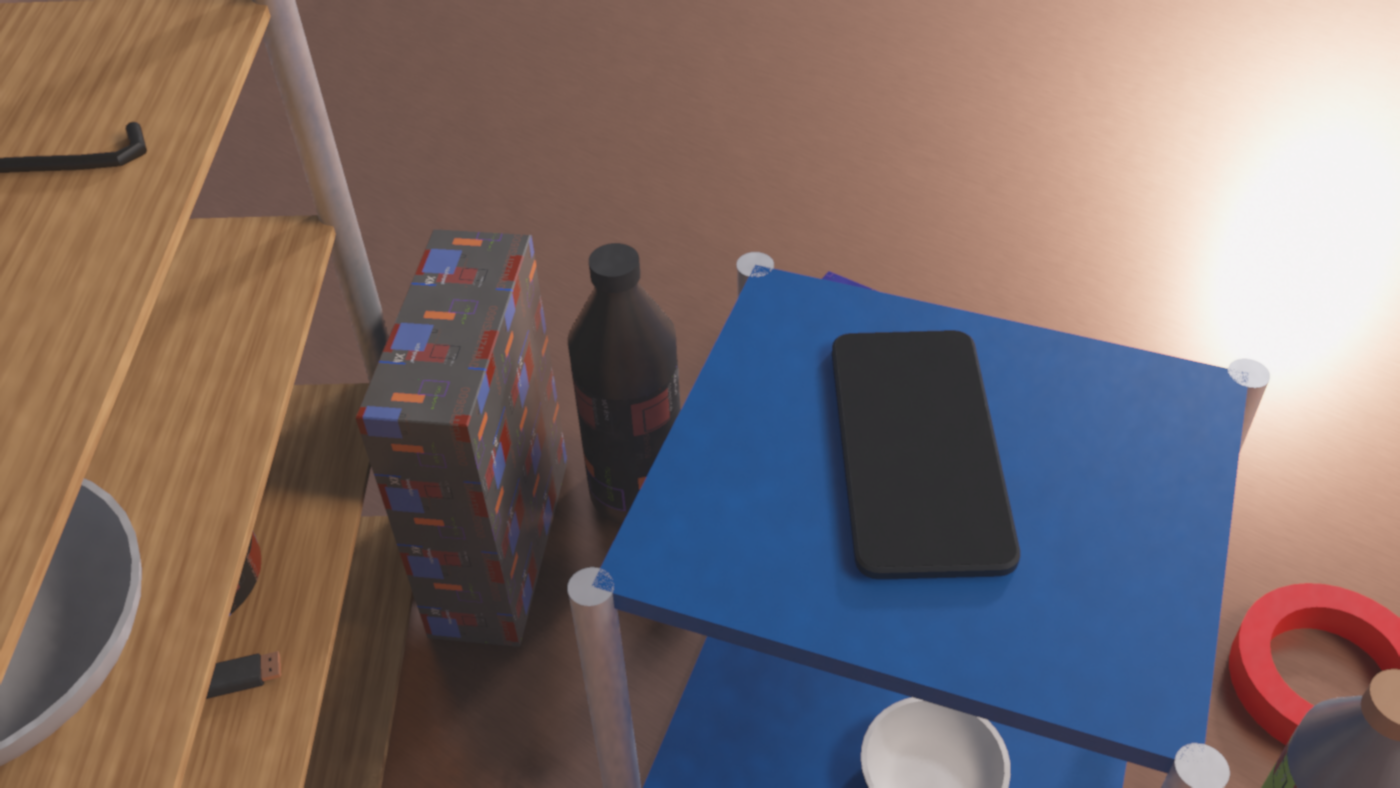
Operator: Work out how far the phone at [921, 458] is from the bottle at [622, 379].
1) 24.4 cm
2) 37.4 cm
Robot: 1
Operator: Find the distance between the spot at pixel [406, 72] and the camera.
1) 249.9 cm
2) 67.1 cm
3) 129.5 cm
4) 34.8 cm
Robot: 3
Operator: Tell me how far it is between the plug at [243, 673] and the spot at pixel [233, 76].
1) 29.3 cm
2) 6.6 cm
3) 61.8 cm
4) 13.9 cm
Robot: 1
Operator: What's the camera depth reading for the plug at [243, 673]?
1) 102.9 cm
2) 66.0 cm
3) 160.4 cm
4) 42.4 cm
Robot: 2
